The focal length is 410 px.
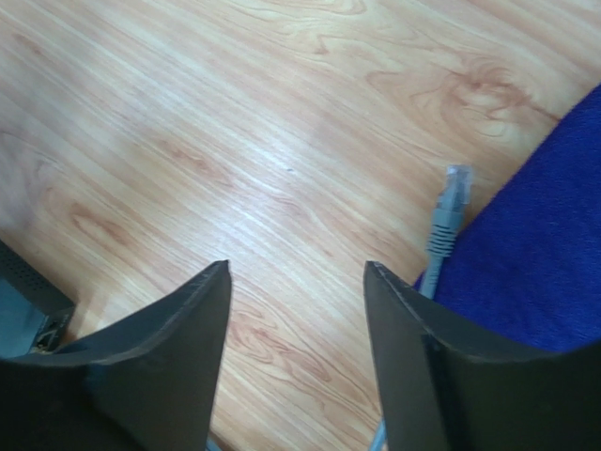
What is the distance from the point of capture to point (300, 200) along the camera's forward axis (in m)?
0.23

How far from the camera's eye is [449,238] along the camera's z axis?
0.20 m

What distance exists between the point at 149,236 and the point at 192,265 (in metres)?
0.04

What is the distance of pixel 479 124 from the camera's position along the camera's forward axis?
196 mm

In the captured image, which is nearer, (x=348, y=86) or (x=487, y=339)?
(x=487, y=339)

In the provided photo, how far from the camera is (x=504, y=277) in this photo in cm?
19.5

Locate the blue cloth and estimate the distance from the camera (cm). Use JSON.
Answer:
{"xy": [580, 216], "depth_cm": 18.1}

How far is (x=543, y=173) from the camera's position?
0.18 m

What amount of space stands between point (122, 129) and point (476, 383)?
10.24 inches

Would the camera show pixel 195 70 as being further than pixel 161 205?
No

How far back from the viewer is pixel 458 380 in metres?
0.06

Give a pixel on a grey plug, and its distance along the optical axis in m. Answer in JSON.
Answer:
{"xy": [452, 193], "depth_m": 0.199}

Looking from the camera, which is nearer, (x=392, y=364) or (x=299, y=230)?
(x=392, y=364)

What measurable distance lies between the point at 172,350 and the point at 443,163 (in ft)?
0.54

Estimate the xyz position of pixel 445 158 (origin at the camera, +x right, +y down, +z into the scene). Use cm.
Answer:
(7.3, -3.4, 20.3)

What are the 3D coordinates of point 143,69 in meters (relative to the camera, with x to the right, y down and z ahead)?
(-0.097, -0.096, 0.247)

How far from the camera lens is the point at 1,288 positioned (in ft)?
0.91

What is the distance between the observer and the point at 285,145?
227mm

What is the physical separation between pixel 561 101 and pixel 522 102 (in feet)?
0.05
